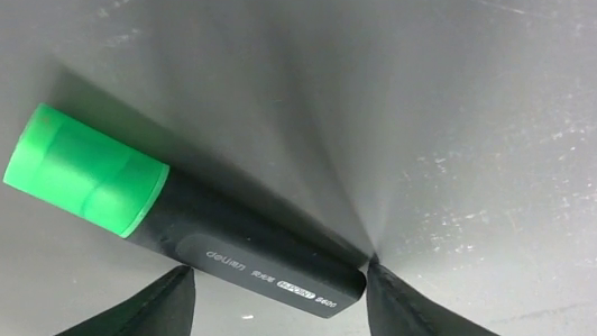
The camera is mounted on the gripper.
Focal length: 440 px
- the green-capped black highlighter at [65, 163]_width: 0.9 in.
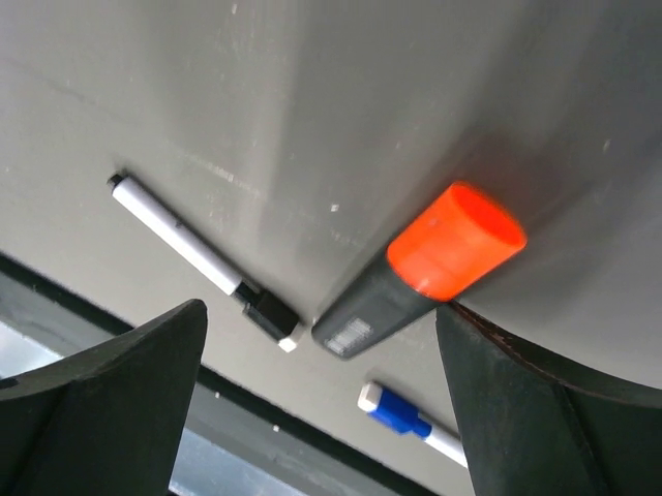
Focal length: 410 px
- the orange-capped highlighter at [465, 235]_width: 1.0 in.
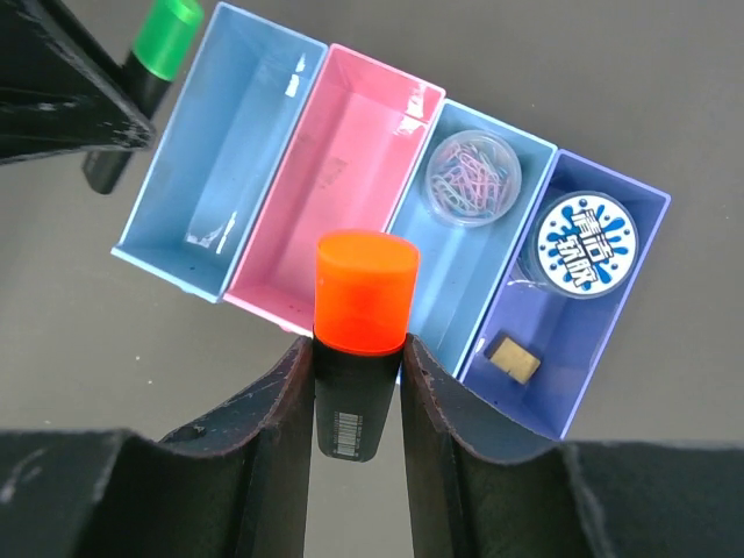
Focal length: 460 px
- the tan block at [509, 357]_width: 0.8 in.
